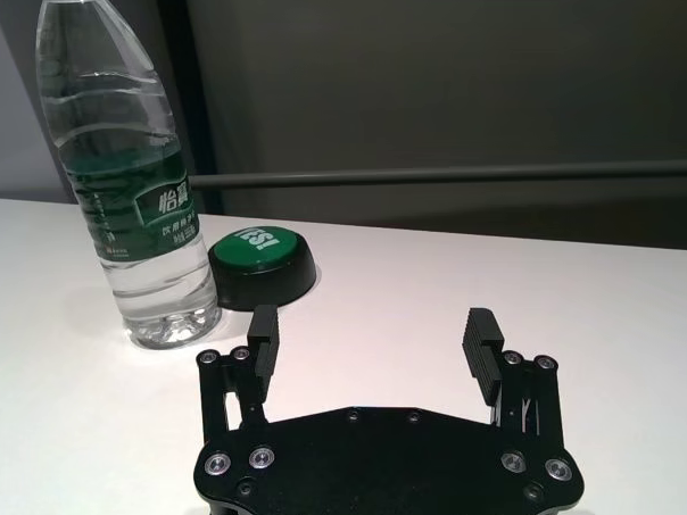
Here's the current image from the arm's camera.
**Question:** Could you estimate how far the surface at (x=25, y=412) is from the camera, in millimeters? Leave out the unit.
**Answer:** 257

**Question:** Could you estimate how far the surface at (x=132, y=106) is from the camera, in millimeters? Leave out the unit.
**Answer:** 230

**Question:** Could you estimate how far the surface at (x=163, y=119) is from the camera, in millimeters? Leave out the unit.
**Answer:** 248

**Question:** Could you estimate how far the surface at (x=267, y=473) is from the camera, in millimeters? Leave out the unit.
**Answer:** 99

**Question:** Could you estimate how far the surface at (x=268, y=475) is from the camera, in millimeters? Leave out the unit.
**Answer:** 98

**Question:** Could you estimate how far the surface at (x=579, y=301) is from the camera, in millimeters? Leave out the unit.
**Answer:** 315

